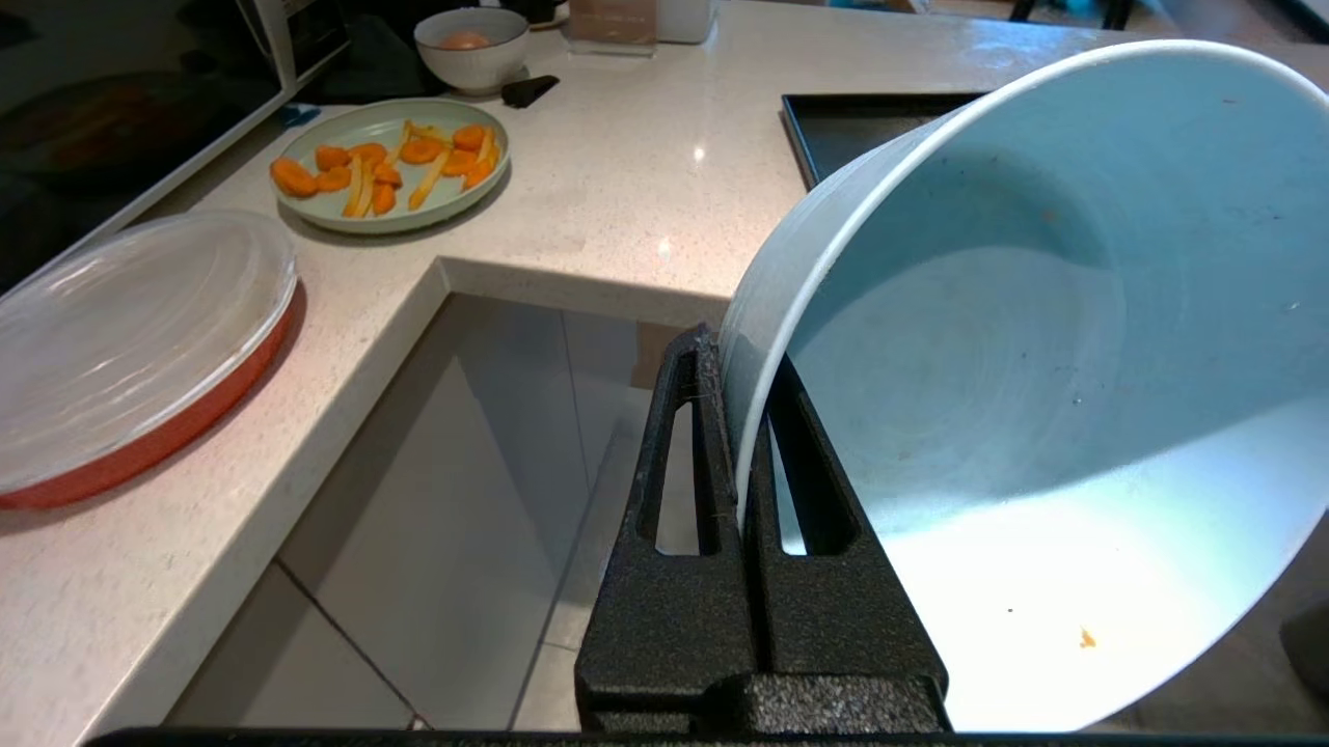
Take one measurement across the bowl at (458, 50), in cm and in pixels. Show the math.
Physical size ~ 10.3 cm
Edges: (417, 50), (525, 50)
Apparent size = 525 - 417 = 108 px
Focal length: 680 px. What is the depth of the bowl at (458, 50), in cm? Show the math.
Distance from the camera = focal length * physical size / apparent size = 680 * 10.3 / 108 = 64.9 cm
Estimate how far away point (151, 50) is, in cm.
49.1
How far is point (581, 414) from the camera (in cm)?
105.4
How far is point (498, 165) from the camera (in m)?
0.557
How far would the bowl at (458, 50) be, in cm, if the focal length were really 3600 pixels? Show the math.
Distance from the camera = focal length * physical size / apparent size = 3600 * 10.3 / 108 = 343.3 cm
